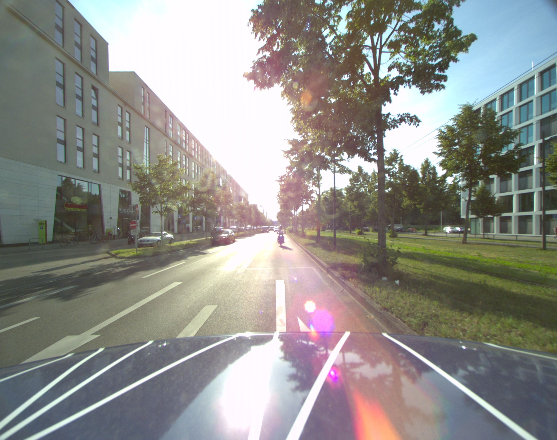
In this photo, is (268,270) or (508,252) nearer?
(268,270)

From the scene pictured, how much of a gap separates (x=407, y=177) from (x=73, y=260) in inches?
1209

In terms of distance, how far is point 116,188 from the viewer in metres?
28.3

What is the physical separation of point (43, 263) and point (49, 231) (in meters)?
12.5

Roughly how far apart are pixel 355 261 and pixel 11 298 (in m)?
11.0

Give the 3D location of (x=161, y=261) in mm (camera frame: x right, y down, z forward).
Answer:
(-6351, 2238, 11219)

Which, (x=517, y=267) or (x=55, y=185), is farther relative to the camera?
(x=55, y=185)

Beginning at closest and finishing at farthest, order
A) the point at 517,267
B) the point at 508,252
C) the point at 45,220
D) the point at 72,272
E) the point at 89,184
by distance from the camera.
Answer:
the point at 517,267 < the point at 72,272 < the point at 508,252 < the point at 45,220 < the point at 89,184

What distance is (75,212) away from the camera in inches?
890

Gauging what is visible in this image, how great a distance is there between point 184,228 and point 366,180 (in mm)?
39829

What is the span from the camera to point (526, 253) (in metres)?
11.1

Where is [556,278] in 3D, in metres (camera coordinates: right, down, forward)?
(8.11, 1.71, 6.11)

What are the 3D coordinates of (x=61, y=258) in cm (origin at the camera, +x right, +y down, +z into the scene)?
(-1344, 241, 1279)

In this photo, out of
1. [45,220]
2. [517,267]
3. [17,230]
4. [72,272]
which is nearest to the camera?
[517,267]

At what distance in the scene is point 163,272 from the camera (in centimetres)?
824

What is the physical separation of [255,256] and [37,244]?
71.1 ft

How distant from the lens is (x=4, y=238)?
16.5 m

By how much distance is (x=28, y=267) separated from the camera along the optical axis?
999 cm

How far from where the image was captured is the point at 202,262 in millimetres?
10403

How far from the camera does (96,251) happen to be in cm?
1640

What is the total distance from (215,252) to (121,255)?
5532 mm

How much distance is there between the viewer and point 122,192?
29.6m

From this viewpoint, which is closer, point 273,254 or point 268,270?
point 268,270
